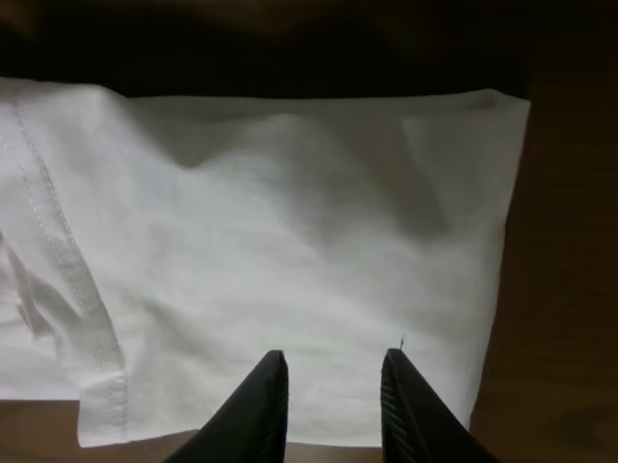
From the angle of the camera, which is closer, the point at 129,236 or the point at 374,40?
the point at 374,40

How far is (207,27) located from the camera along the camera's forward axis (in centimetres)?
13.4

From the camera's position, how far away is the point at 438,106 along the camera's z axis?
5.34 inches

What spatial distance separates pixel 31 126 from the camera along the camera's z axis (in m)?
0.14

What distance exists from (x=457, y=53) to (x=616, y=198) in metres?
0.09

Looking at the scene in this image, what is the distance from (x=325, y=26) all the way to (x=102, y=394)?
0.18 meters

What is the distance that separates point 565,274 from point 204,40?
168 millimetres

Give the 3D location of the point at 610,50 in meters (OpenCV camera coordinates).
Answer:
(0.099, -0.059, 0.129)

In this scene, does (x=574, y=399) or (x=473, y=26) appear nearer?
(x=473, y=26)

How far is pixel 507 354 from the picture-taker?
0.20 meters

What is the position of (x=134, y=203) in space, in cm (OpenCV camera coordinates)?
(-6.2, -1.0, 15.4)

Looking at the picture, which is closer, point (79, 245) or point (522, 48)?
point (522, 48)

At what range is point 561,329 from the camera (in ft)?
0.61

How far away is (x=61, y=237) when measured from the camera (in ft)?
0.54

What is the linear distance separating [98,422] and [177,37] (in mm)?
177

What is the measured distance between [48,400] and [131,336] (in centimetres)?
8.2

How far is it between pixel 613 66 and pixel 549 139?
2.9 centimetres

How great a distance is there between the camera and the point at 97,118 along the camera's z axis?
0.446ft

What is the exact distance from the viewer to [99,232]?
0.16 meters

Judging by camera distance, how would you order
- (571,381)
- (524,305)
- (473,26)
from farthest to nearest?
(571,381)
(524,305)
(473,26)

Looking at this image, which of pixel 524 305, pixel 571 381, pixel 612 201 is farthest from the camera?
pixel 571 381

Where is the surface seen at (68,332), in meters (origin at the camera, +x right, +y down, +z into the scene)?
(-0.101, 0.043, 0.183)

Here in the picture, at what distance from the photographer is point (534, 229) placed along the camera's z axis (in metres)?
0.16
